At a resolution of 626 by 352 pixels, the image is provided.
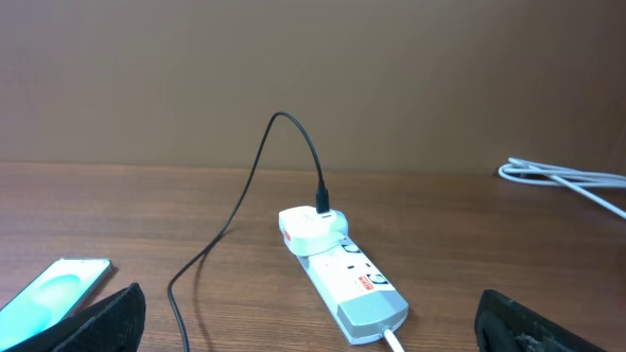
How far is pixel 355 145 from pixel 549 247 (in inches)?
12.87

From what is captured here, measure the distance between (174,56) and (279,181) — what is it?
0.898 feet

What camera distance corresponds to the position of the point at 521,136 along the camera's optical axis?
601 mm

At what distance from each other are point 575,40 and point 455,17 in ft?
0.624

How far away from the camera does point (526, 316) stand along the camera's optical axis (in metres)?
0.075

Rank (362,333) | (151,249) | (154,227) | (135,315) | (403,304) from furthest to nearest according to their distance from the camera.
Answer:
(154,227) → (151,249) → (403,304) → (362,333) → (135,315)

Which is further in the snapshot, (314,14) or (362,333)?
(314,14)

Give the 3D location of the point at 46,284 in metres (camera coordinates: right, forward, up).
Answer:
(-0.278, 0.352, -0.113)

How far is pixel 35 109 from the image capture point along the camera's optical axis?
62.6cm

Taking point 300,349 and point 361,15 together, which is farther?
point 361,15

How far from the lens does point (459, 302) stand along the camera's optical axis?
0.346 meters

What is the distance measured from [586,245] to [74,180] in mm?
786

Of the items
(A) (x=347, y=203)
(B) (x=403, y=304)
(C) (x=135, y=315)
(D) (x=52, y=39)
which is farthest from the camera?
(D) (x=52, y=39)

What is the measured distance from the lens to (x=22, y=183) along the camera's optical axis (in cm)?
58.4

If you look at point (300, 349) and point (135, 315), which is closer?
point (135, 315)

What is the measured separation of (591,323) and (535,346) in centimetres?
35.0

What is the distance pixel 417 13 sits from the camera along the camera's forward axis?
52.8 centimetres

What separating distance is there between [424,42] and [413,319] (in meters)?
0.419

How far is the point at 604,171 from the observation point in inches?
24.38

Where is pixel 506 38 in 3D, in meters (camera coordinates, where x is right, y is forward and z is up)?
(0.302, 0.536, 0.214)

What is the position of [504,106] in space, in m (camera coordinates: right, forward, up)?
(0.323, 0.581, 0.117)

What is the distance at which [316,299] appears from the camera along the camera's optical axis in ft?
1.144

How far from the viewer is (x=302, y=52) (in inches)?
22.08
